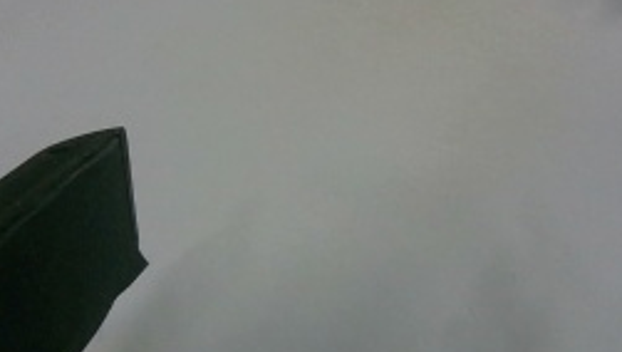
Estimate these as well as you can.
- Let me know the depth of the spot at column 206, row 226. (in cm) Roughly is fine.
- I'd say 20 centimeters.
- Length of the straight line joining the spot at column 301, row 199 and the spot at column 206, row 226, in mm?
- They're about 35 millimeters apart.
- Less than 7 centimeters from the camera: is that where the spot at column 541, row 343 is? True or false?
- false
